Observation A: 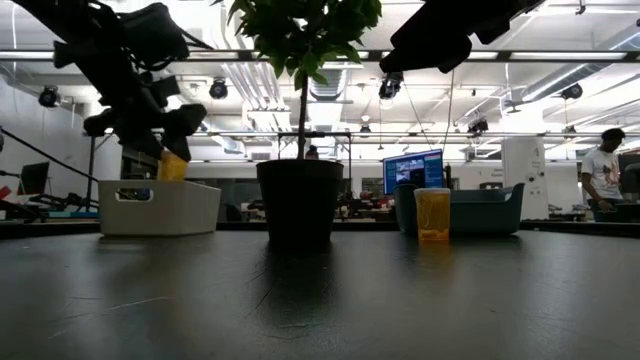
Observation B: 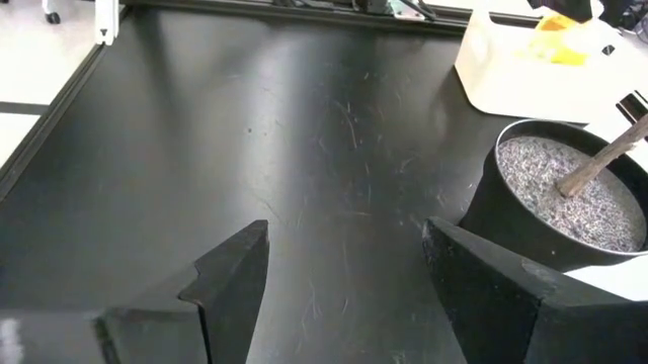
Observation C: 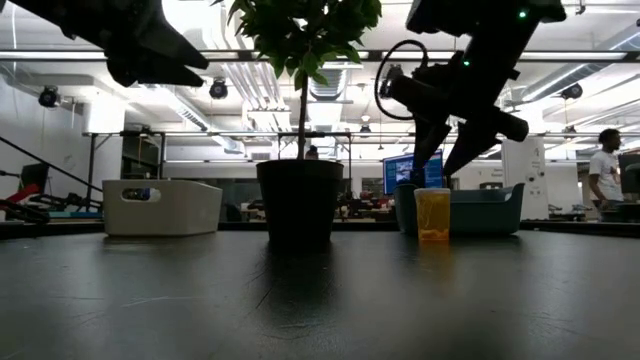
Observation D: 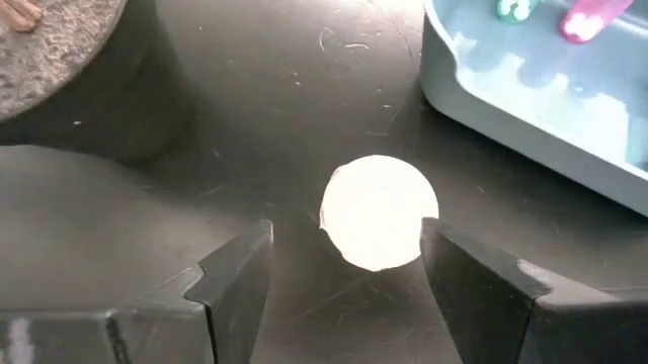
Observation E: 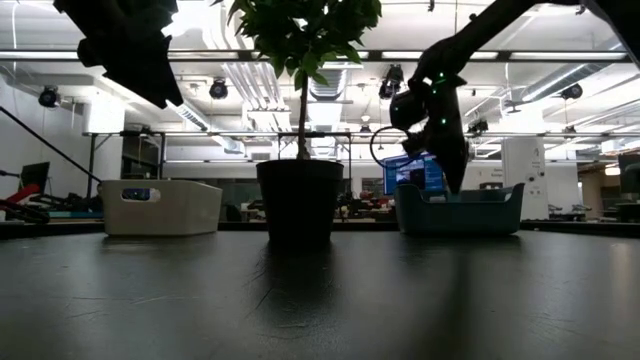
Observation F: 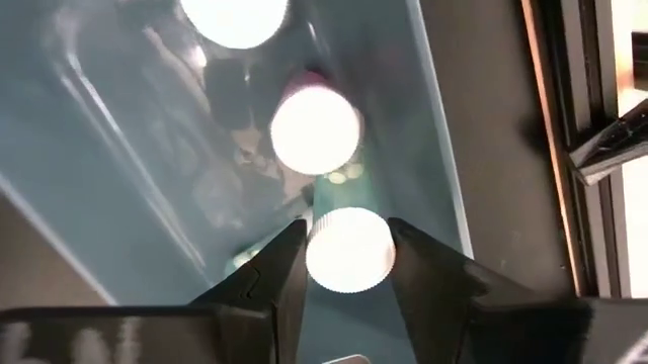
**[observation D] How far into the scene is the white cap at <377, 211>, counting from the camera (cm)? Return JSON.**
{"result_cm": 13.0}

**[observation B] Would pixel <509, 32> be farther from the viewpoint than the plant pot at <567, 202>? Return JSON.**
{"result": true}

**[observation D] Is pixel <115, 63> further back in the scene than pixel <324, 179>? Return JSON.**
{"result": false}

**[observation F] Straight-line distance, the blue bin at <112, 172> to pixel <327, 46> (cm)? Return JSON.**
{"result_cm": 11.8}

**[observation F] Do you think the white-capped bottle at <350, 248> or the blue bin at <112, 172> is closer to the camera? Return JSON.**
{"result": "white-capped bottle"}

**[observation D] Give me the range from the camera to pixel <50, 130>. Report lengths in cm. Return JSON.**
{"result_cm": 13.0}

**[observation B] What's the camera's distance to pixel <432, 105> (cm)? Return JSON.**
{"result_cm": 42.3}

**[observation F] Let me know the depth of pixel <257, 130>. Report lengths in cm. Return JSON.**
{"result_cm": 16.0}

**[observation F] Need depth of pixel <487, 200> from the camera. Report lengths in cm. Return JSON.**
{"result_cm": 18.9}

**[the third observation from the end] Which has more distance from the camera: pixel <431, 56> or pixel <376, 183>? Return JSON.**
{"result": "pixel <431, 56>"}

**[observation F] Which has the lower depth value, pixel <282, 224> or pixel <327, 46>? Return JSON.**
{"result": "pixel <327, 46>"}

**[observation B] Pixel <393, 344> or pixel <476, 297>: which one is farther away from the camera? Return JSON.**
{"result": "pixel <393, 344>"}

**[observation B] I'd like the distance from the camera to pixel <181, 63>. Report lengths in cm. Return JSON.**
{"result_cm": 41.8}

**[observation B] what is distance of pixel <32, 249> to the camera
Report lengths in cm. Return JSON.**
{"result_cm": 25.3}

